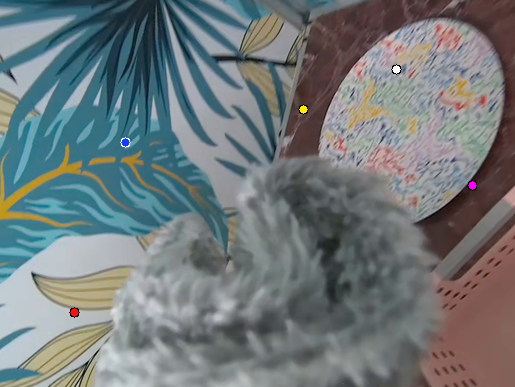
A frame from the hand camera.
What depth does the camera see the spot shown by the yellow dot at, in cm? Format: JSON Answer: {"value_cm": 66}
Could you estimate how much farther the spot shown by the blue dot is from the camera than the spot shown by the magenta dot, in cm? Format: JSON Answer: {"value_cm": 19}
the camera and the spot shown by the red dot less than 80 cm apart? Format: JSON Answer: {"value": true}
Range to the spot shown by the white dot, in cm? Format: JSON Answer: {"value_cm": 52}
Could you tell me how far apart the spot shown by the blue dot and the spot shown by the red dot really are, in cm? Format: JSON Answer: {"value_cm": 26}
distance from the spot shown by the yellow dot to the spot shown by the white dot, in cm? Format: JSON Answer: {"value_cm": 18}
